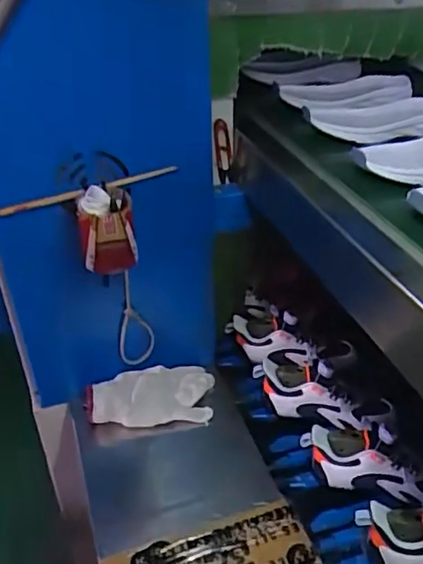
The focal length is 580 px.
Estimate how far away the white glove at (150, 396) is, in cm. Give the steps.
Opposite edges: (86, 396), (212, 387)
Physical size ≈ 18.8 cm
Size in pixels = sqrt((212 - 86)^2 + (396 - 387)^2) = 126 px
Depth = focal length * physical size / size in pixels = 580 * 18.8 / 126 = 86.5 cm
